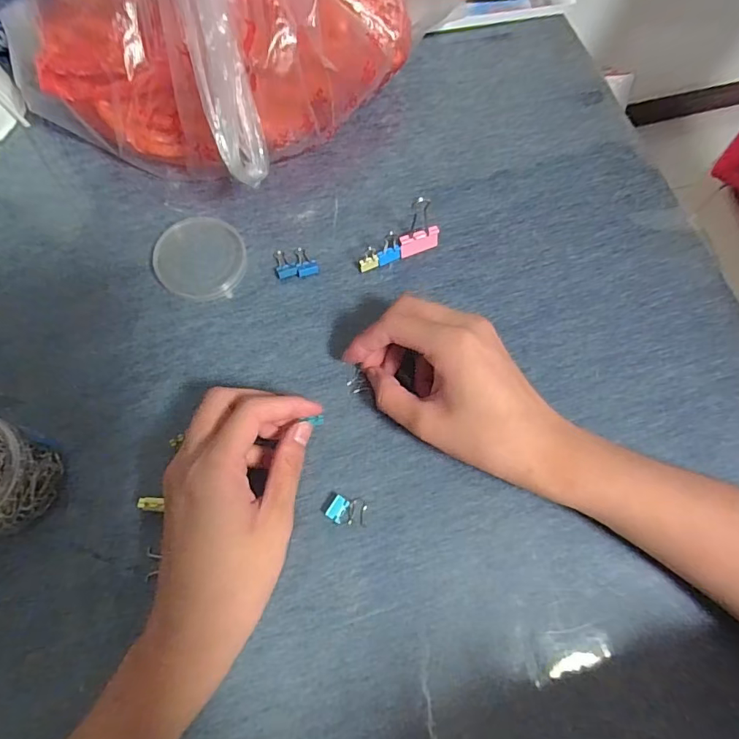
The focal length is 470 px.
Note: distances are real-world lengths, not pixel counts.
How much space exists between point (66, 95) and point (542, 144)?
0.39 meters

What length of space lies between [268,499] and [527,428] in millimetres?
155

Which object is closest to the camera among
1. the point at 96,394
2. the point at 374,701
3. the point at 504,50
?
the point at 374,701

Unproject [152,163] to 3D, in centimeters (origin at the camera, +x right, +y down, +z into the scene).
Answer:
(-17.8, -16.9, 38.4)

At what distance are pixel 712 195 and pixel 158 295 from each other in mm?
1036

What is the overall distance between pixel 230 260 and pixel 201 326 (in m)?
0.06

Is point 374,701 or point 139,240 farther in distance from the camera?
point 139,240

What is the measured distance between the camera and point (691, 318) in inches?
14.74

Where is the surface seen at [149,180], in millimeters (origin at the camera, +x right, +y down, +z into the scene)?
(-185, -159, 394)

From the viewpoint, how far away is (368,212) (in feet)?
1.29

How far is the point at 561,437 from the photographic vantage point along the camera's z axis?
0.28 meters

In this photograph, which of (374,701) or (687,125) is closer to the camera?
(374,701)

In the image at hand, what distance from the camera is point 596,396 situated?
0.35 m

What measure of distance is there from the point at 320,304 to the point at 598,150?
296 mm

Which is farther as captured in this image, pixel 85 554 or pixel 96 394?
pixel 96 394

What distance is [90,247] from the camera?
1.216ft

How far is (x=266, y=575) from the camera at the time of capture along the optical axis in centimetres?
25.5

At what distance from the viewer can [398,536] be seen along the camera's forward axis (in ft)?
1.01

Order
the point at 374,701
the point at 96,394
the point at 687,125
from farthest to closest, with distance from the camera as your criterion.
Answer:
the point at 687,125 → the point at 96,394 → the point at 374,701

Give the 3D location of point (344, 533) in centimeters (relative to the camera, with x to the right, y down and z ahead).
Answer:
(-1.6, 10.7, 30.7)

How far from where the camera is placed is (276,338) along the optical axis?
0.35m

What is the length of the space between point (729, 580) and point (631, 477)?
2.91 inches

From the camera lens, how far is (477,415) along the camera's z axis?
0.909 ft
